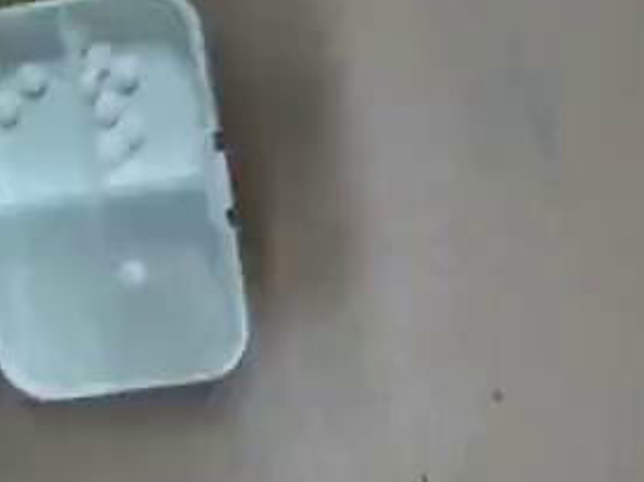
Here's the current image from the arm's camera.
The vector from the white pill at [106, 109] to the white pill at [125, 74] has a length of 0.4 inches.
